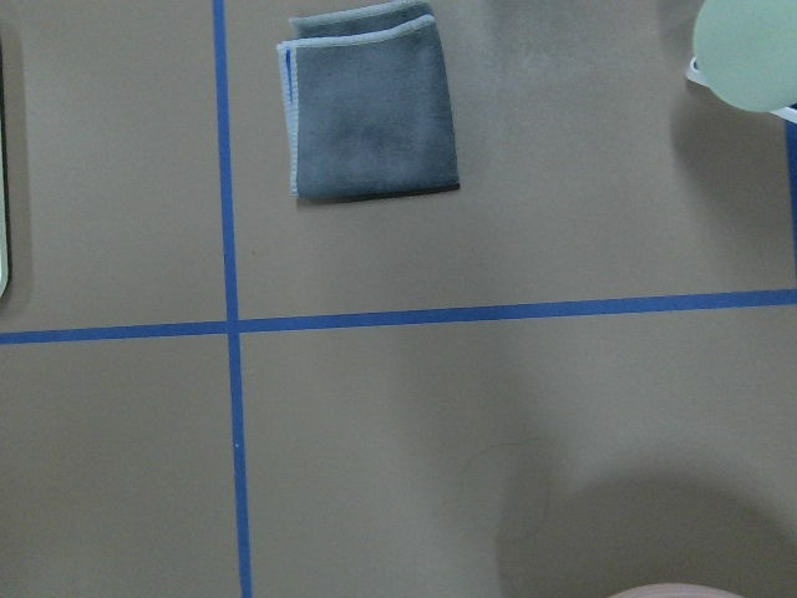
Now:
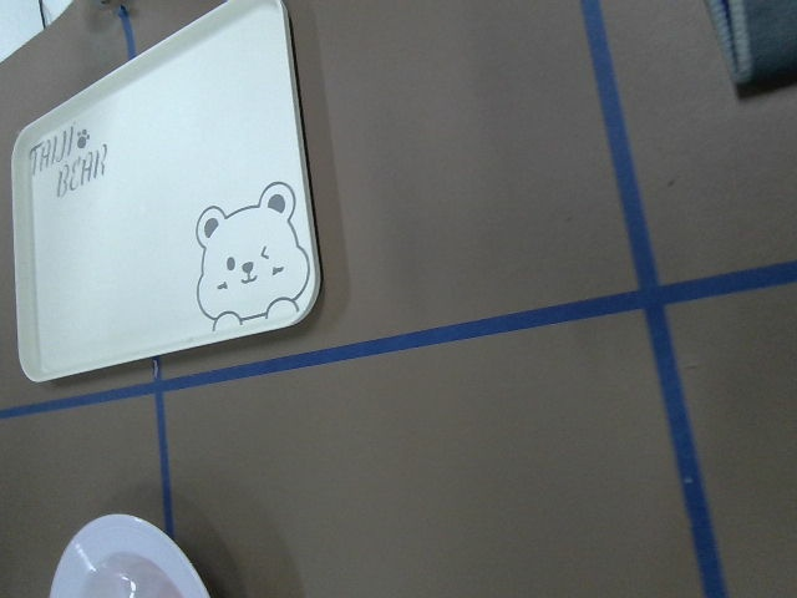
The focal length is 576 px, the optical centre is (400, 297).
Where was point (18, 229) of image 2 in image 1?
out of view
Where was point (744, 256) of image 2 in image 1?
[285, 308]
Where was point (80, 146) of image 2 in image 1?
out of view
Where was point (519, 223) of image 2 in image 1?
[160, 260]
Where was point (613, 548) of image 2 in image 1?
[191, 488]
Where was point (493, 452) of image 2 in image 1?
[124, 422]
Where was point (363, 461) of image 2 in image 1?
[30, 422]
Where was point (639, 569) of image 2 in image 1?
[204, 502]
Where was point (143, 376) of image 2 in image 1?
out of view
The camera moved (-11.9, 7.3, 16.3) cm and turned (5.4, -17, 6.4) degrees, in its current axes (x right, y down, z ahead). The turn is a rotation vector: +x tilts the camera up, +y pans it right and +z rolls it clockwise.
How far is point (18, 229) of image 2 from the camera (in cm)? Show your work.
Same point in image 1: out of view, so can't triangulate
Depth by eye ~ 60.1 cm
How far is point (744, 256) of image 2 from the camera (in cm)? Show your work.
Same point in image 1: (285, 308)
Lens distortion: small
Without the rotation = (285, 308) rotated by (-5.4, 17, -6.4) degrees = (462, 365)
Disparity in x = 462 - 744 = -282 px
Pixels from centre = 462 - 400 = 62 px
Depth = (focal length * move right - pixels from centre * move ahead) / disparity = (576 * (-11.9) - 62 * 16.3) / (-282) = (-6854.4 - 1010.6) / (-282) = -7865 / (-282) = 27.9 cm
